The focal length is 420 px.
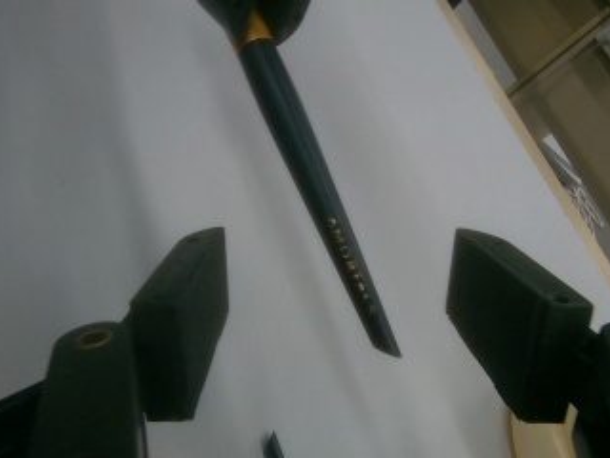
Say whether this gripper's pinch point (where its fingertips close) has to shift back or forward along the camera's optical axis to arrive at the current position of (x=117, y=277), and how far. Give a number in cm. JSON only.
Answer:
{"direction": "forward", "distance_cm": 5.3}

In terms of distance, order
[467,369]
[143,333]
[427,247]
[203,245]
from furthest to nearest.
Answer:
[427,247]
[467,369]
[203,245]
[143,333]

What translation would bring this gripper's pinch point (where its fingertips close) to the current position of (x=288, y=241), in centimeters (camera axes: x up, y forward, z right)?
(0.0, 10.7, -1.6)

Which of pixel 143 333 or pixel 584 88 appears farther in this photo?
pixel 584 88

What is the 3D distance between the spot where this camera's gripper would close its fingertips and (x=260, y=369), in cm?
8.9

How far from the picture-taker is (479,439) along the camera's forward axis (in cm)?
22.1

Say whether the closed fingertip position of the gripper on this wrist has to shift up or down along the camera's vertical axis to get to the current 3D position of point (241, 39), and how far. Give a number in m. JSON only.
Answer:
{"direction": "up", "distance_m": 0.066}

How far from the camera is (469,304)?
0.309 feet

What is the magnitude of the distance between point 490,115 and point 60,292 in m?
0.434

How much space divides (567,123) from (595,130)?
94 millimetres

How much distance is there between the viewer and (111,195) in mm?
180

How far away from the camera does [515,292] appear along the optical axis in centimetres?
7.8

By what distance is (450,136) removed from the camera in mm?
371

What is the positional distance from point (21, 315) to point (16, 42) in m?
0.132

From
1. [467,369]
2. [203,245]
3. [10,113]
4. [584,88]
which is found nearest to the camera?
[203,245]

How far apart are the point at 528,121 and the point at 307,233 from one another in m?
1.615

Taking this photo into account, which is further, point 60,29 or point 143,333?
point 60,29

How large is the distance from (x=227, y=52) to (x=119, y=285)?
172 millimetres

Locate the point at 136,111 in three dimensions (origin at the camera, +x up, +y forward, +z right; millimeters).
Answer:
(59, 208, -85)

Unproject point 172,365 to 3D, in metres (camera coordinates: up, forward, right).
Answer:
(-0.023, 0.069, -0.022)

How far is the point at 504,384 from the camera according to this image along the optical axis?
0.083 metres

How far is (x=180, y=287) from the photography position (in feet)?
0.234

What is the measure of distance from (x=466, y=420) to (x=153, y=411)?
0.203 metres

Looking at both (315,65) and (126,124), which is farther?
(315,65)

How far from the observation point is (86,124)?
19.0 cm

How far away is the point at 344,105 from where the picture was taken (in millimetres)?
307

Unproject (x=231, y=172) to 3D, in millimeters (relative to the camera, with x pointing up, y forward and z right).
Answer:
(30, 221, -39)
